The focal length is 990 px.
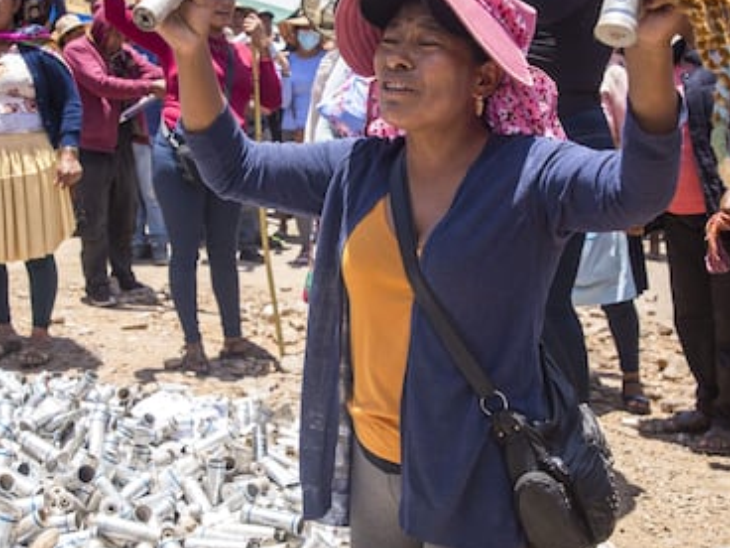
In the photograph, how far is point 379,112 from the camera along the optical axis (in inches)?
115

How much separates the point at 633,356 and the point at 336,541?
2.98m

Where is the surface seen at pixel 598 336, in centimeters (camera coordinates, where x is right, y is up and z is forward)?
(198, -53, 839)

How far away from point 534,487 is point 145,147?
897 cm

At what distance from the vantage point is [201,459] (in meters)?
4.75

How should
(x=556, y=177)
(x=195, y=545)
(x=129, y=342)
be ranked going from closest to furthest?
(x=556, y=177), (x=195, y=545), (x=129, y=342)

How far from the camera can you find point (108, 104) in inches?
351

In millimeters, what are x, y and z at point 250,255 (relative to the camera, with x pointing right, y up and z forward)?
(-1342, 219, 11711)

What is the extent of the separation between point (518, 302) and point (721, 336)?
3143 millimetres

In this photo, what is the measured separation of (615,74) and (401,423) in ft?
11.0

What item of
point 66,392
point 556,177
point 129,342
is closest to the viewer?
point 556,177

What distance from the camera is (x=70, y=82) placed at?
262 inches

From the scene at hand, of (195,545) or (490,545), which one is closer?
(490,545)

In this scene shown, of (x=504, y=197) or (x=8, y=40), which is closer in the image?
(x=504, y=197)

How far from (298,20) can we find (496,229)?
1150 centimetres

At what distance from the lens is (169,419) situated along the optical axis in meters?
5.39

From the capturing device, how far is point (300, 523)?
13.6 ft

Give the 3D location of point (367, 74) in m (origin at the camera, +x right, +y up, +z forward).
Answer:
(0.01, 0.62, 3.10)

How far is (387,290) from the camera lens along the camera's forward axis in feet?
9.53

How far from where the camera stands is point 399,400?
2.99 meters

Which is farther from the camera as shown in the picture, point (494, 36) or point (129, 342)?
point (129, 342)

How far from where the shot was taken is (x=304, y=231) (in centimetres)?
1165

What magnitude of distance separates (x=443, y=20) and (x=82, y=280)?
762cm
